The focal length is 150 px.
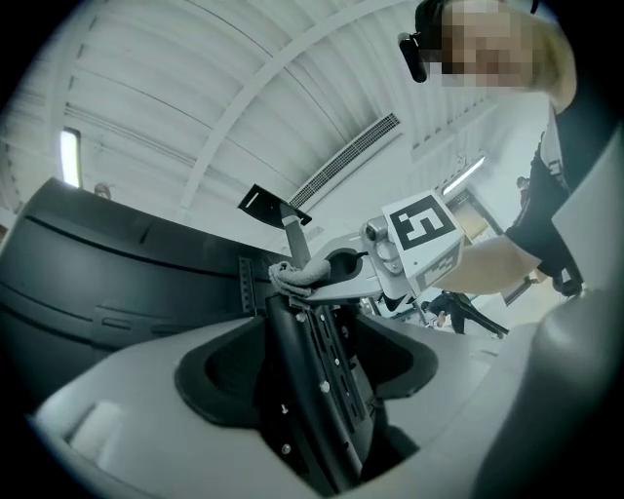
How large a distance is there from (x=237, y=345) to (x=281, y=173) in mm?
1671

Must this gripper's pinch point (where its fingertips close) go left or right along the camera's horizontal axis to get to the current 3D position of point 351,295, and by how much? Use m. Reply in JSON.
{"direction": "right", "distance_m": 0.037}

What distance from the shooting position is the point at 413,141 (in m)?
1.50

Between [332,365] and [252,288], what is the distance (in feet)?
0.69

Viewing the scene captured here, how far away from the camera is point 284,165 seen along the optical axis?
1.41 meters

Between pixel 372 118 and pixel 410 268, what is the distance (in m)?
1.81

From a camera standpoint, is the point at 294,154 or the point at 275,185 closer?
the point at 294,154

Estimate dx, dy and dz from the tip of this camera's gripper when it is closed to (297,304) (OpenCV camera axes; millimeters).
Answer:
(-24, 20, 66)

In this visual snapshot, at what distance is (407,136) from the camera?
1122 mm

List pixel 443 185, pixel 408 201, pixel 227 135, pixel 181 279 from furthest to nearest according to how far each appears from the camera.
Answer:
pixel 443 185, pixel 227 135, pixel 181 279, pixel 408 201

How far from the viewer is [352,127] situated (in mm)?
1229

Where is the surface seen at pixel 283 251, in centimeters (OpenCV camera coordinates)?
(-54.4, 12.0, 286.6)

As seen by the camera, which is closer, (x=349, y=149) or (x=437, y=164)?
(x=349, y=149)

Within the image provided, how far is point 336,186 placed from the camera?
151.5 cm

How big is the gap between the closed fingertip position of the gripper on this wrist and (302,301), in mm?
70

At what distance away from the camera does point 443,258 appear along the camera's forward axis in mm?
102

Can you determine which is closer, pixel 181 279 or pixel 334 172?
pixel 181 279

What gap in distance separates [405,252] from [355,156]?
1.43m

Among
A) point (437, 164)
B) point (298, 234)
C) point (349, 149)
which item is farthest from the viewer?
point (437, 164)

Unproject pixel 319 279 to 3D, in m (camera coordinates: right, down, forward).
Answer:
(0.010, 0.039, 0.167)

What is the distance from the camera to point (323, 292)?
0.17 m

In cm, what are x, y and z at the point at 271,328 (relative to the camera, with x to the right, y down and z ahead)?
(-5.2, 11.0, 17.5)

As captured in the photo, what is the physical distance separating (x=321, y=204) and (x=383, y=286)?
1578 millimetres

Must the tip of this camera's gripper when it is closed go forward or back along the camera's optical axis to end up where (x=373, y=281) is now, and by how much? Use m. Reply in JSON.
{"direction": "forward", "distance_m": 0.043}

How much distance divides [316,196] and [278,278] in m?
1.50

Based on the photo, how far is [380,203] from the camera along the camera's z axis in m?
2.50

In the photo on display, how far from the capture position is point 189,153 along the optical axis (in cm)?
94.6
